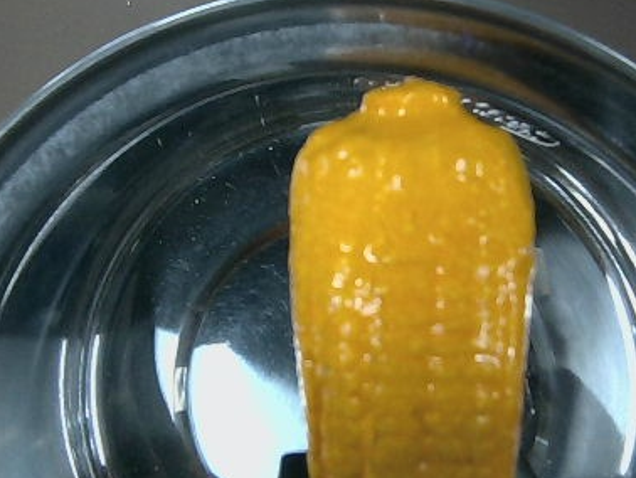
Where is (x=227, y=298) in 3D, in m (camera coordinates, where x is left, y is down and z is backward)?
(0.032, 0.021, -0.282)

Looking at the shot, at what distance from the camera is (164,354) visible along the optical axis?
278 mm

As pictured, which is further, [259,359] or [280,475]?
[259,359]

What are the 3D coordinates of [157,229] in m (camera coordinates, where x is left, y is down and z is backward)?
(0.052, -0.003, -0.255)

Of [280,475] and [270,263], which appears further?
[270,263]

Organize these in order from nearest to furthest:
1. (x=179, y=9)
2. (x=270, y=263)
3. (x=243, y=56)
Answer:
1. (x=243, y=56)
2. (x=270, y=263)
3. (x=179, y=9)

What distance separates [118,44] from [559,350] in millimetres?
163

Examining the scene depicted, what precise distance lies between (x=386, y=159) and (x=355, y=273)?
0.074 feet

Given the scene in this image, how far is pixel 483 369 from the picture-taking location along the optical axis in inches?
5.75

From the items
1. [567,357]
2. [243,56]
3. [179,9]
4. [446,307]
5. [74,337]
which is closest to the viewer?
[446,307]

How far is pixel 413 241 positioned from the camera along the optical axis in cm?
14.4

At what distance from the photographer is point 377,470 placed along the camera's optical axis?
14.9 centimetres

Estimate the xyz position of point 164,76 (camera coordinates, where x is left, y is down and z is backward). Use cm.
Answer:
(3.6, -3.8, -18.5)

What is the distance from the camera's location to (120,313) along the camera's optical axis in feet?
0.801

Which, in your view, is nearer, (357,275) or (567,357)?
(357,275)

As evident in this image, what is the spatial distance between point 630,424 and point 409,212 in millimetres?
131

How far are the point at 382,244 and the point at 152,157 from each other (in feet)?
0.313

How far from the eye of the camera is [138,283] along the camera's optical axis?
25.8 cm

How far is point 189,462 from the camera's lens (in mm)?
279

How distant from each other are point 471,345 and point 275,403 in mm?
147

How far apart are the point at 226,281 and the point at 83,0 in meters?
0.124

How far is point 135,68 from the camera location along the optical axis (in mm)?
184

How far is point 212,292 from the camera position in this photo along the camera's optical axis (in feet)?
0.920
